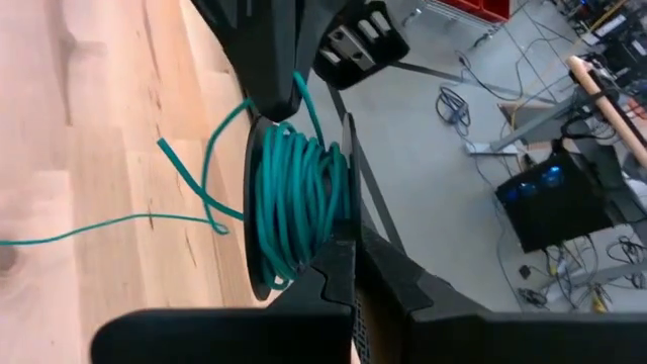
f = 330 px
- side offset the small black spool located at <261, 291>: 3.4 cm left
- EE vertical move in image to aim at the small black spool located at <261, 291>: Down
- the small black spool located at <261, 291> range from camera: 12.1 cm
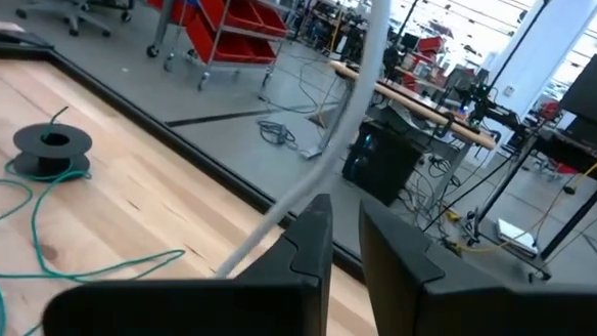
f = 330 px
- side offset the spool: 28.3 cm left
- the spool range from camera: 33.6 cm
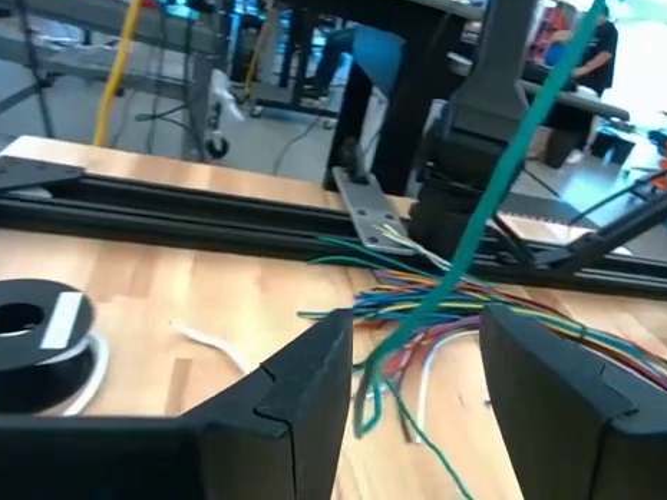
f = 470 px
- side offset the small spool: 17.5 cm left
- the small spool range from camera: 20.8 cm
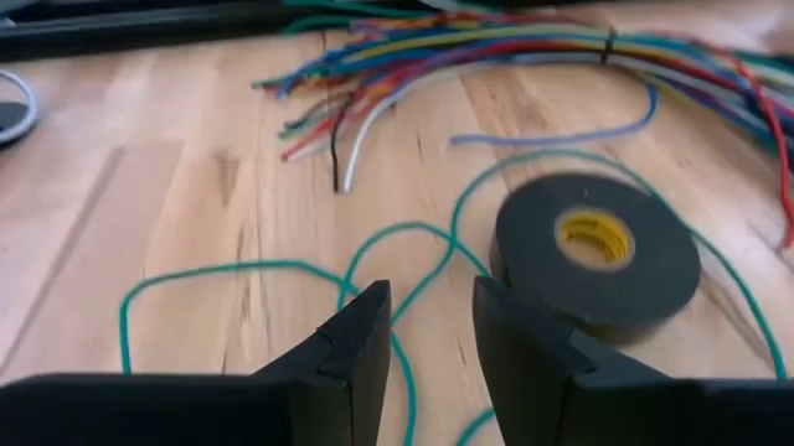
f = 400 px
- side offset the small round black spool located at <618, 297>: 6.8 cm right
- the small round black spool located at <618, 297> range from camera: 14.2 cm
